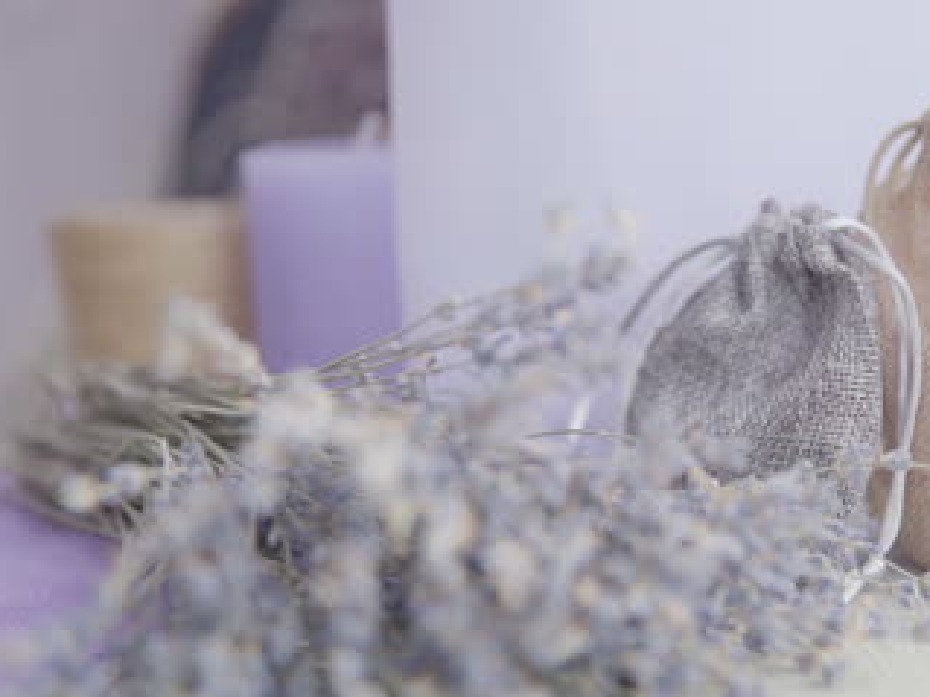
1. As seen in the photo, which lies farther from the camera: the surface at (555, 88) or the twine spool?
the twine spool
2. Identify whichever of the surface at (336, 261) and the surface at (820, 138) lies farther from the camera.
the surface at (336, 261)
3. Estimate how far from the lens the purple candle is. A rough figure will do.
59 centimetres
4. What depth does the camera see the surface at (380, 240) at? A rough figure will do.
59 centimetres
5. If you measured straight from the purple candle near (322, 249) to the twine spool near (147, 272) with a ruler, what would you get? A rough figure will do.
7 centimetres
6. How long would a straight line from the surface at (555, 88) to the surface at (336, 261) be? A rough figure will do.
12 centimetres
